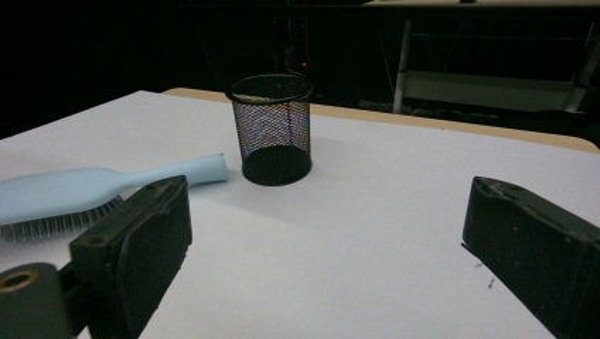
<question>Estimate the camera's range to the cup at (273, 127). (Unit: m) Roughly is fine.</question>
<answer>0.30 metres</answer>
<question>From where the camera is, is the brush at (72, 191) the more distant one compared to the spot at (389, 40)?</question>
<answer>nope</answer>
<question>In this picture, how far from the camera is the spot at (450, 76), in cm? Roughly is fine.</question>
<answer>155 centimetres</answer>
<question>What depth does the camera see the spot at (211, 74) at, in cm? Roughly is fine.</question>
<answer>169 centimetres</answer>
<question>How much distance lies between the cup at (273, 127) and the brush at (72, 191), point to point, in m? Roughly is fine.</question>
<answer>0.19 metres</answer>
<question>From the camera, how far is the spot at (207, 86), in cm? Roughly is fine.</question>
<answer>169 centimetres</answer>
